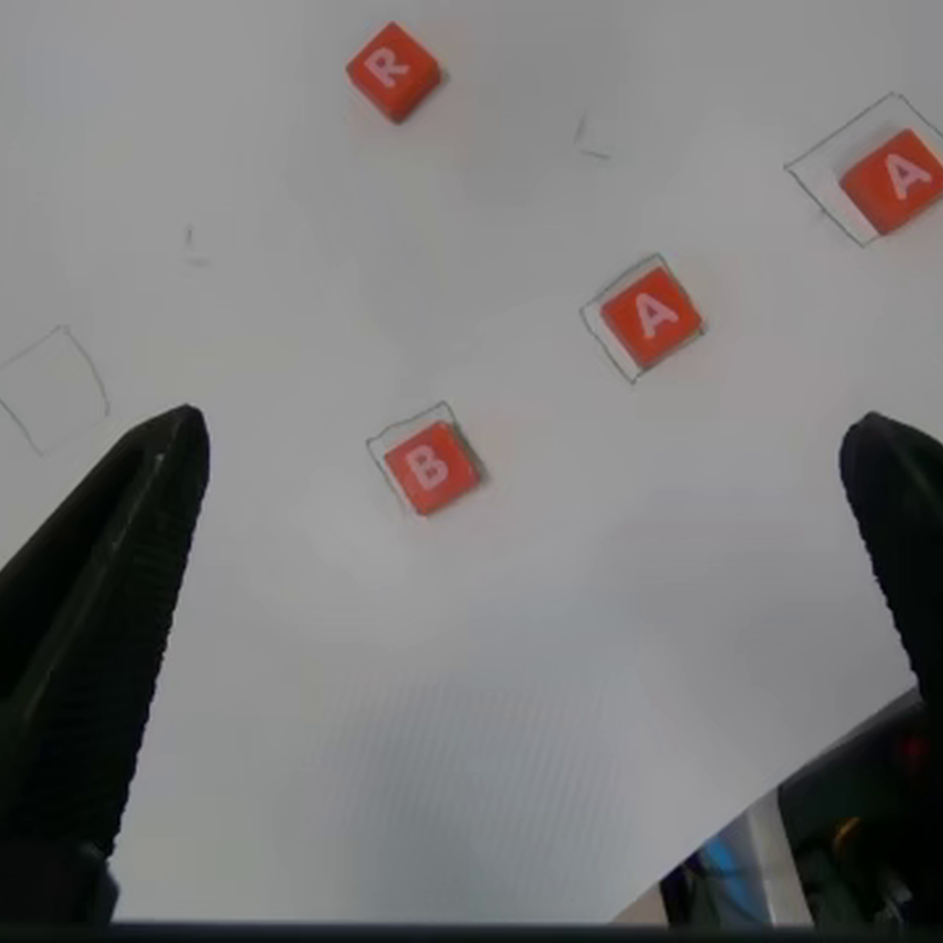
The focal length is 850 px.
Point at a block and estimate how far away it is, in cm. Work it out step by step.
Position in the image: (396, 69)
Edge pixels: (369, 99), (421, 47)
Span in pixels = √((421 − 369)² + (99 − 47)²) = 74 px
Real span ≈ 3.2 cm
Distance = focal length × real span / span in pixels = 850 × 3.2 / 74 = 36.8 cm
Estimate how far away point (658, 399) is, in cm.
36.1
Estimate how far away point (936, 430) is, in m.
0.34
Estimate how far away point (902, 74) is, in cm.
35.9
